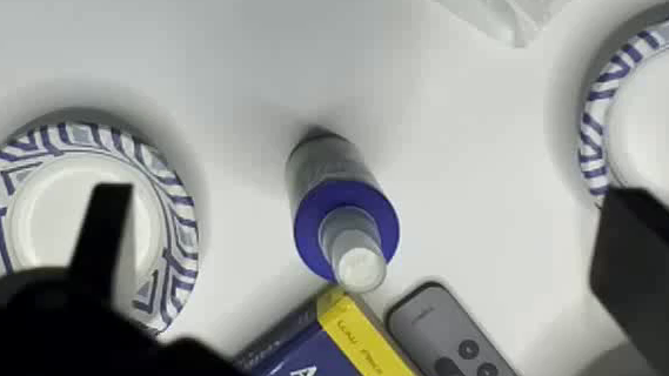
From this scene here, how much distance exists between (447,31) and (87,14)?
0.225m

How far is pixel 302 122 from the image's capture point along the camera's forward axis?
54.9cm

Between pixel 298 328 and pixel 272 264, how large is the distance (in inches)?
1.83

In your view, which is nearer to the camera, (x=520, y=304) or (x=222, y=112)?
(x=222, y=112)

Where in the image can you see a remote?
(456, 349)

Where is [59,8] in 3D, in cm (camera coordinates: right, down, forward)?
(-17.3, -11.3, 52.0)

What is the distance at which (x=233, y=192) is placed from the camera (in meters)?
0.556

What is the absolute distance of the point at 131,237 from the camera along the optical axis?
0.147 m

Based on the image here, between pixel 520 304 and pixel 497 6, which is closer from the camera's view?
pixel 497 6

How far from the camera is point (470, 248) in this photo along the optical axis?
1.891ft

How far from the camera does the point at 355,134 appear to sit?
55.4 cm

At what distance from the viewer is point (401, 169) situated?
1.841 feet

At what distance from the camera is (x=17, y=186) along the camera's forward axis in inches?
20.82

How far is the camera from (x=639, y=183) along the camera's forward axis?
0.574 meters

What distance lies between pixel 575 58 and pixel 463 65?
6.7 centimetres

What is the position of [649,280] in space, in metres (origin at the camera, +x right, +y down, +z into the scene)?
(0.050, 0.015, 0.152)

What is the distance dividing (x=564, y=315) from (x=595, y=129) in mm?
131

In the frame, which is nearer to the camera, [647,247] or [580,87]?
[647,247]
